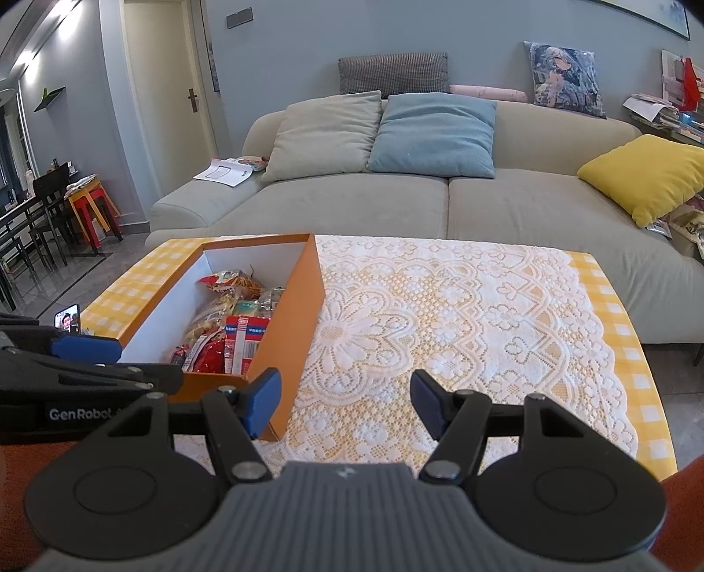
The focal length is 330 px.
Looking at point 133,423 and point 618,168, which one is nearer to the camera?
point 133,423

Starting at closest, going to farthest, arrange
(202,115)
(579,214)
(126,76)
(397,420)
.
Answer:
(397,420) → (579,214) → (126,76) → (202,115)

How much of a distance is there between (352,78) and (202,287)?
1.233 metres

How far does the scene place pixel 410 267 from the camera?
0.612 meters

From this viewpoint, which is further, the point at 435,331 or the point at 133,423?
the point at 435,331

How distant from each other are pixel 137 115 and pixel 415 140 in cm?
222.2

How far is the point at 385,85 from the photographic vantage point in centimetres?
121.5

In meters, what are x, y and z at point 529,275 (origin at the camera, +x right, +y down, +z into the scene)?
(0.335, -0.040, 0.544)

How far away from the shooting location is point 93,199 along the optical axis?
6.456 feet

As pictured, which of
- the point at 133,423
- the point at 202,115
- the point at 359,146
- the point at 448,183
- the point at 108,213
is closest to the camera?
the point at 133,423

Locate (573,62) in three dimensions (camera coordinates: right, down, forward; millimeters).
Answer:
(954, -990, 868)

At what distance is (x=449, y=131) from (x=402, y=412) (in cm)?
98.9

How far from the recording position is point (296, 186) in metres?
1.075

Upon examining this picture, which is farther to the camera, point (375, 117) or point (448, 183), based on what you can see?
point (375, 117)

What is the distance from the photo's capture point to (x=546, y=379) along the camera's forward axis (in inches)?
14.16

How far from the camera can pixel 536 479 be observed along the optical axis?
0.160 feet

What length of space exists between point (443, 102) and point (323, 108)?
0.482 meters

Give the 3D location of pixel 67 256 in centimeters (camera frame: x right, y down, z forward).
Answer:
(-274.6, -39.9, 234.8)

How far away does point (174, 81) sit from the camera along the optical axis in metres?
2.184

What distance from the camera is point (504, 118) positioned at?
1.059 m

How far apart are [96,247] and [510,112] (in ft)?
9.759

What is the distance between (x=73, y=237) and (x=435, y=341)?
132.63 inches

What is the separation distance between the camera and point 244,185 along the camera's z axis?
3.911 ft
